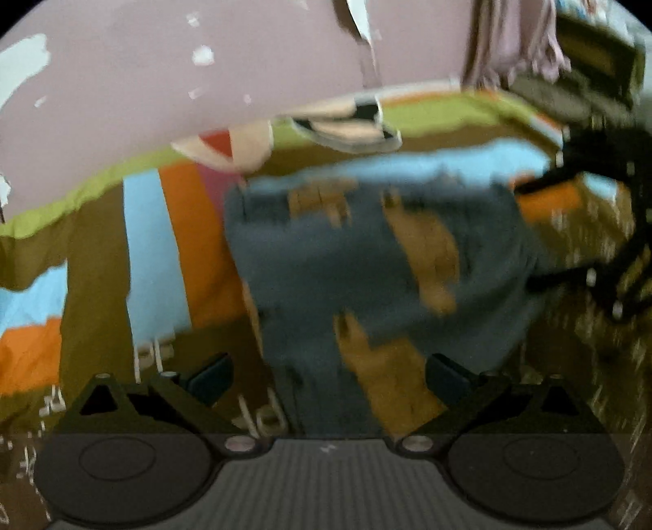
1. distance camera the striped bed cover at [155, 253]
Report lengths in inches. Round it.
8 in.
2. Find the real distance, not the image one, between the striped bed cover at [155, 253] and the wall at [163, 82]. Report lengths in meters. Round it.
0.24 m.
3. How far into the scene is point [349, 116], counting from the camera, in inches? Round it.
14 in.
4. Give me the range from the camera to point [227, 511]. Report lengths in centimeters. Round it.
4 cm.
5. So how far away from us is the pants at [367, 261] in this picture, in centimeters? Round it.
18 cm.
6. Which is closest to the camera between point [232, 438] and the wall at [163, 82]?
Point [232, 438].
